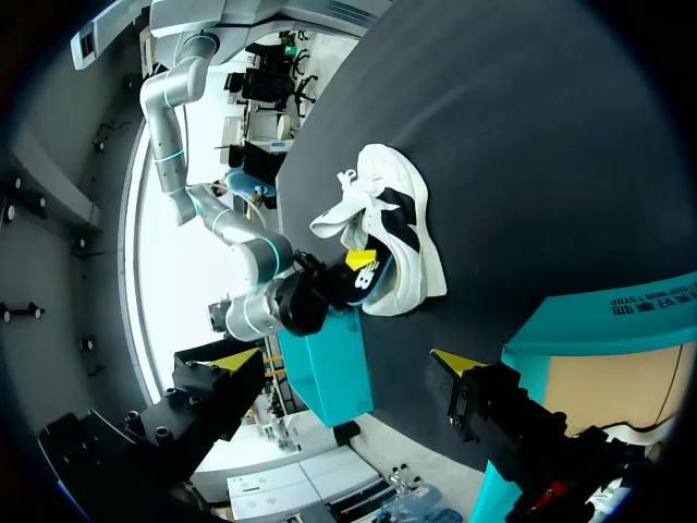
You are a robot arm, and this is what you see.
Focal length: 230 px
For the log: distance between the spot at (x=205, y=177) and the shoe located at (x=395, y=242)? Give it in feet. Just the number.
11.9
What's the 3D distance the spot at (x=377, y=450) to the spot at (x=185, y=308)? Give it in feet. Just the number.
9.8
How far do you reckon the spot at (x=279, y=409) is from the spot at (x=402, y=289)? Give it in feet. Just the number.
10.4
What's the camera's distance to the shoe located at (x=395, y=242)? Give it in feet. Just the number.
1.0
